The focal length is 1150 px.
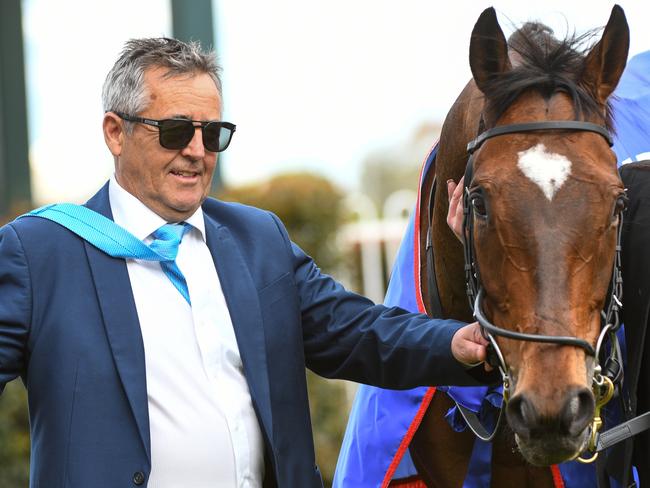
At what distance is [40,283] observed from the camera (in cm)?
281

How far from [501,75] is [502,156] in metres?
0.29

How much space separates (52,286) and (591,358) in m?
1.30

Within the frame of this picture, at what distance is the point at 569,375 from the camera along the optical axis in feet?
7.66

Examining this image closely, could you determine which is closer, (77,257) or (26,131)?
(77,257)

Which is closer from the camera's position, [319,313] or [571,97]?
[571,97]

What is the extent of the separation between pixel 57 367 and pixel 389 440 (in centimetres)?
108

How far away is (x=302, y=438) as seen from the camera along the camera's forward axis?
3.06m

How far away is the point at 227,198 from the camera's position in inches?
273

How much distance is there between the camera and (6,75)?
9.93m

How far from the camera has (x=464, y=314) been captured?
3.19 m

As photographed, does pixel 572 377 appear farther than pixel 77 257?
No

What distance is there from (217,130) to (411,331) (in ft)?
2.41

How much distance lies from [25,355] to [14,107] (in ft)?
24.5

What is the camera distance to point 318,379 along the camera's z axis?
679cm

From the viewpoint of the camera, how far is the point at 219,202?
3.31 m

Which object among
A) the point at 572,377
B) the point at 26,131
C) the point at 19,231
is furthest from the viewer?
the point at 26,131

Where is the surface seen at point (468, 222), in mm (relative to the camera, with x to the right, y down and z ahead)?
(339, -51, 2721)

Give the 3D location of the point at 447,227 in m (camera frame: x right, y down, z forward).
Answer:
(0.34, -0.05, 3.21)

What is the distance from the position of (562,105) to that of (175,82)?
1.00 meters

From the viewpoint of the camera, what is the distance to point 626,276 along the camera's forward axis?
284 centimetres

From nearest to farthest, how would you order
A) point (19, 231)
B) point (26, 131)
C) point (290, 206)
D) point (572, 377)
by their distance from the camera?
point (572, 377)
point (19, 231)
point (290, 206)
point (26, 131)

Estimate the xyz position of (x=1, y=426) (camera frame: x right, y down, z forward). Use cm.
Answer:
(-169, 95, 600)
